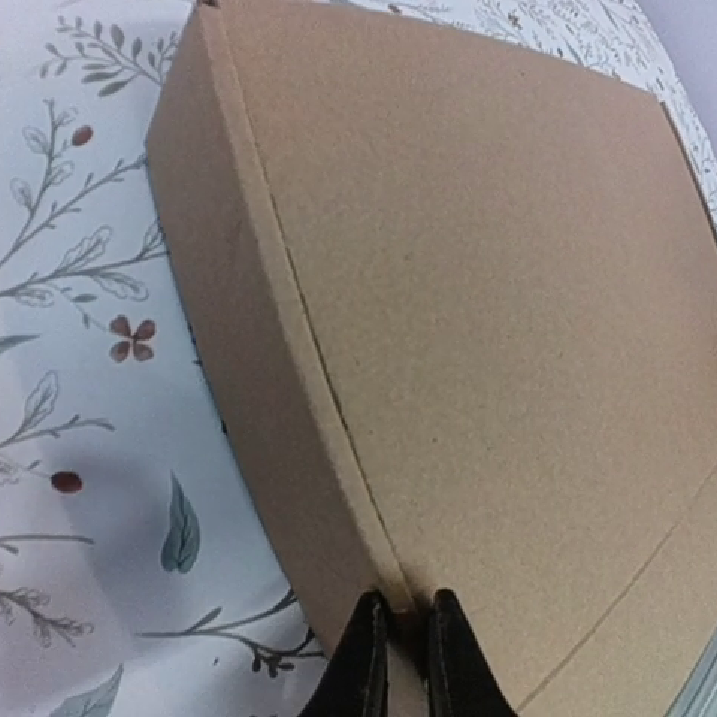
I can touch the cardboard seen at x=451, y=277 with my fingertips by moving 1.0 centimetres right, 5.5 centimetres up and 4.5 centimetres forward.
